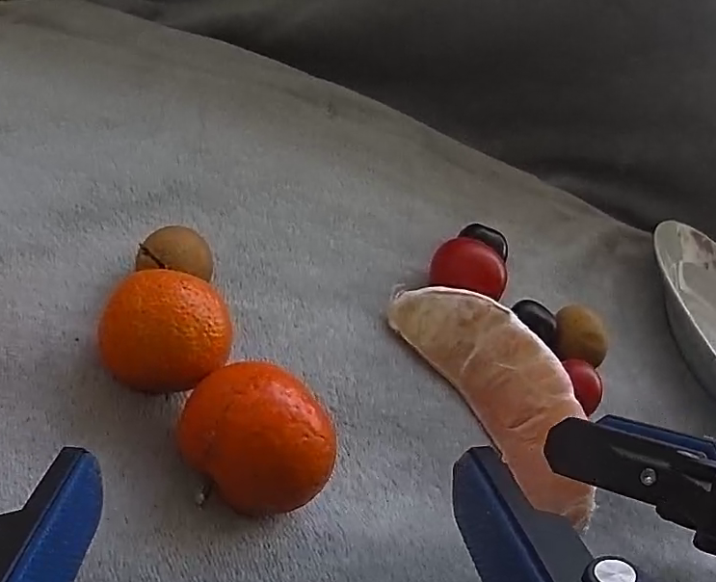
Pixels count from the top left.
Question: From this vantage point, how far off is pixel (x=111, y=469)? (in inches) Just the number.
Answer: 5.4

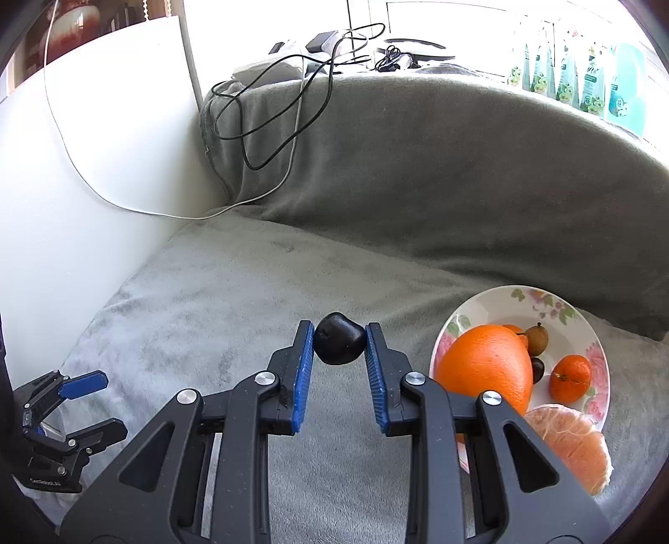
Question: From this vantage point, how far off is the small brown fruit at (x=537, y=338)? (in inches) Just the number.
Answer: 6.4

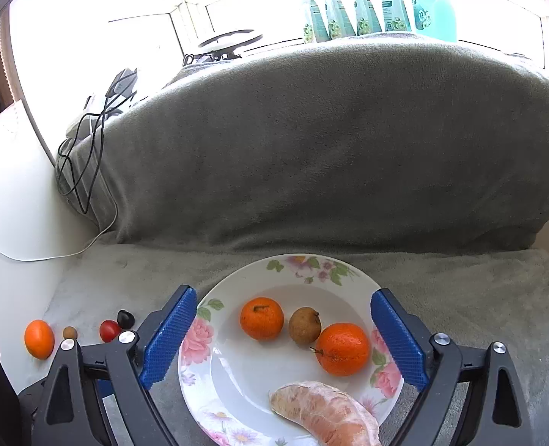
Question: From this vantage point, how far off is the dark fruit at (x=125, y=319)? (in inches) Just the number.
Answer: 8.9

